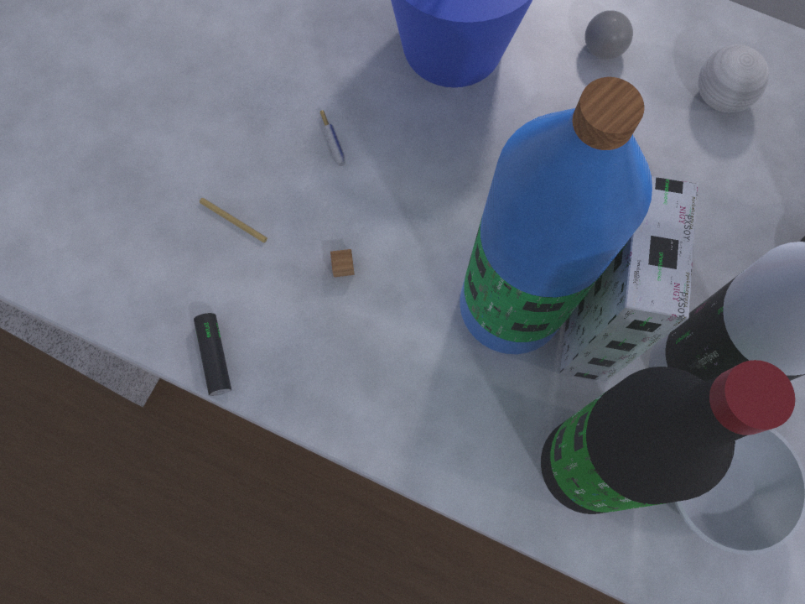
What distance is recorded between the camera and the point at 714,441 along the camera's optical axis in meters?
0.37

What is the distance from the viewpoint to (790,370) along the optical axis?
479mm

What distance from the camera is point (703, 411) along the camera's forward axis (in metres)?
0.36

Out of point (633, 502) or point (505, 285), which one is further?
point (505, 285)

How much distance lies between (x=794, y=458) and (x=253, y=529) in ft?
3.73

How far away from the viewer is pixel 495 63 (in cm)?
70.4

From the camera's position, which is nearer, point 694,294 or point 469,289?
point 469,289

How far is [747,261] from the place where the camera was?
67.5cm

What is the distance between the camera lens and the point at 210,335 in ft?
2.06

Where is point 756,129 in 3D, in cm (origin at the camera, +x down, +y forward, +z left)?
(-15.7, 71.3, -32.3)

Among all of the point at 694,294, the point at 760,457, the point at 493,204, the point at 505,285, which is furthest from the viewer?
the point at 694,294

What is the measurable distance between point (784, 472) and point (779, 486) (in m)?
0.01

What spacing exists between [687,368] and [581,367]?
0.260ft

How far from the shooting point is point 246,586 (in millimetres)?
1477

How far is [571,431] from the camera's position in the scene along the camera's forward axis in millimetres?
523

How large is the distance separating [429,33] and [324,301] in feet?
0.77

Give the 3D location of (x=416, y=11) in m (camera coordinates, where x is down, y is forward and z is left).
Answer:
(-0.226, 0.608, -0.011)
